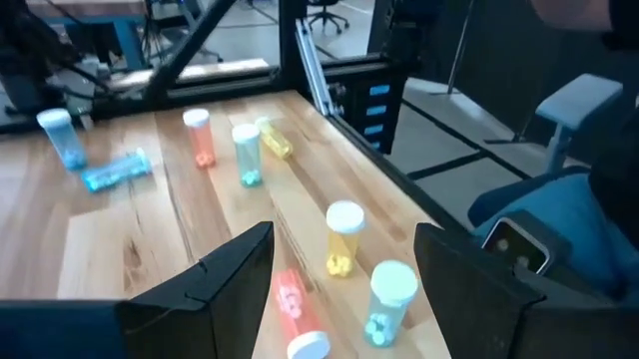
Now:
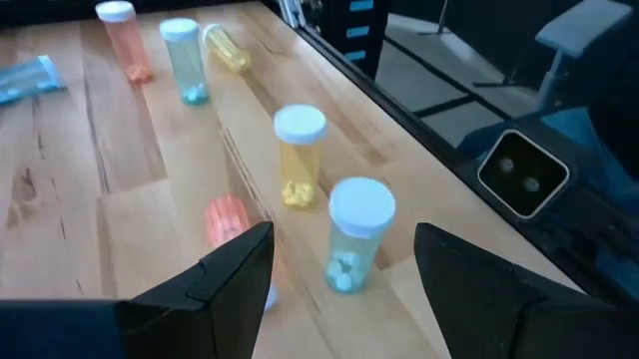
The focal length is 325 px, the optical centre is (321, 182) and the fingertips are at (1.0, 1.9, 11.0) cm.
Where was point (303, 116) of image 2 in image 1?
[347, 212]
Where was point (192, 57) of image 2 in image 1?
[253, 153]
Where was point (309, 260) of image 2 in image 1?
[351, 321]
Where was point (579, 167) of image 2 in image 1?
[556, 251]
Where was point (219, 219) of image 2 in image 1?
[282, 287]
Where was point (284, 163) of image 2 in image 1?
[330, 242]
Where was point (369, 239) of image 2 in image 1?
[399, 307]
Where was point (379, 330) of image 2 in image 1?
out of view
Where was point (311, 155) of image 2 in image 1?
[353, 239]
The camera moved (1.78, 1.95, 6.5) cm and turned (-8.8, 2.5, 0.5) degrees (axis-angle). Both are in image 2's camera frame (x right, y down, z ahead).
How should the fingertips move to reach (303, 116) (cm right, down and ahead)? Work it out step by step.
In image 1: (347, 212)
Lens distortion: small
Without the rotation = (347, 212) rotated by (8.8, -2.5, -0.5) degrees = (333, 162)
Parallax in y = 162 − 116 = 46 px
Pixels from centre = 162 − 182 = -20 px
Depth = (focal length × move down − pixels from centre × move ahead) ÷ parallax = (325 × 1.95 − (-20) × 6.5) ÷ 46 = (633.75 − (-130)) ÷ 46 = 763.75 ÷ 46 = 16.6 cm
Right of the camera = (x − centre x) × depth ÷ focal length = (303 − 321) × 16.6 ÷ 325 = -0.9 cm
Down from the camera = (y − centre y) × depth ÷ focal length = (116 − 182) × 16.6 ÷ 325 = -3.4 cm
Offset = (right, down, depth) − fingertips = (-0.9, -3.4, 16.6) − (1.0, 1.9, 11.0) = (-1.9, -5.3, 5.6) cm
Would the fingertips close on that exact spot? no
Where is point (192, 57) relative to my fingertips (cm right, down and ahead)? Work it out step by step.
In image 1: (253, 153)
Lens distortion: small
Without the rotation = (253, 153) rotated by (8.8, -2.5, -0.5) degrees = (236, 102)
Parallax in y = 102 − 57 = 45 px
Pixels from centre = 102 − 182 = -80 px
Depth = (focal length × move down − pixels from centre × move ahead) ÷ parallax = (325 × 1.95 − (-80) × 6.5) ÷ 45 = (633.75 − (-520)) ÷ 45 = 1153.75 ÷ 45 = 25.6 cm
Right of the camera ≈ -10.3 cm
Down from the camera ≈ -10.0 cm
Offset = (right, down, depth) − fingertips = (-10.3, -10.0, 25.6) − (1.0, 1.9, 11.0) = (-11.3, -11.9, 14.6) cm
Would the fingertips close on that exact spot? no
